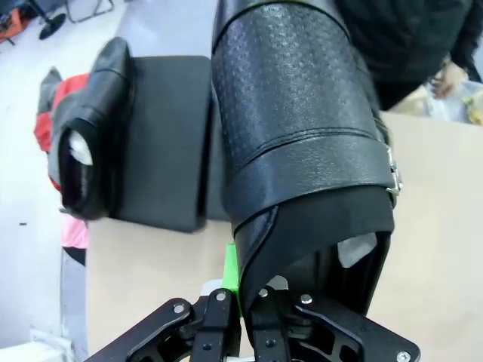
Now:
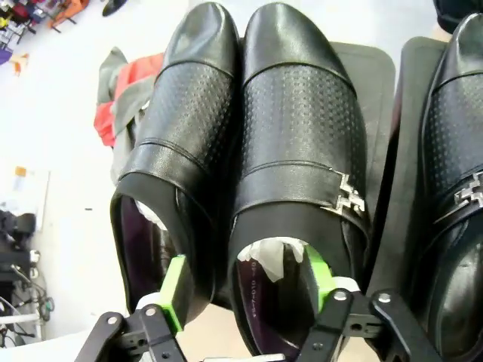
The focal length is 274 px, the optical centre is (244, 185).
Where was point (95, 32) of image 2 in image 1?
[32, 54]
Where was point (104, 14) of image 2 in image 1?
[41, 37]
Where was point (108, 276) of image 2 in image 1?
[43, 287]
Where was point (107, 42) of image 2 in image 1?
[45, 62]
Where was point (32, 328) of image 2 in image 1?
out of view
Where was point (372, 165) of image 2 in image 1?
[200, 119]
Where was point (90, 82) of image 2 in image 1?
[25, 103]
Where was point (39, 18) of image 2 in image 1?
out of view
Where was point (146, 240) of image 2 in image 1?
[75, 171]
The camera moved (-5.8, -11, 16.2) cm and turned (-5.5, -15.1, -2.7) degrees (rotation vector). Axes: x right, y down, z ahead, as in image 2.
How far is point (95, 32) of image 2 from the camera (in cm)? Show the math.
Match in image 1: (32, 54)
Lens distortion: too large to triangulate
Depth ≈ 202.8 cm
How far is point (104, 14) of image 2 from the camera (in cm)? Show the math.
Match in image 1: (41, 37)
Lens distortion: too large to triangulate
Depth ≈ 204.8 cm
